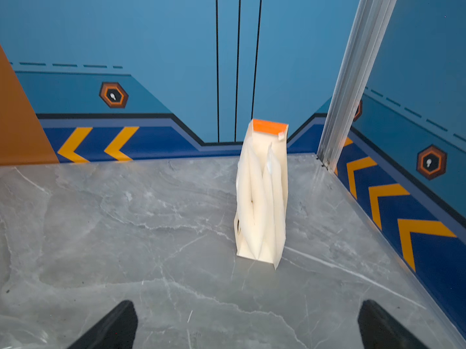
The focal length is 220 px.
1. distance camera the white filter @ [261, 172]
Approximately 10.5 in.
2. Should the TCP slide left or right to align with the white filter @ [261, 172]?
I'd say right.
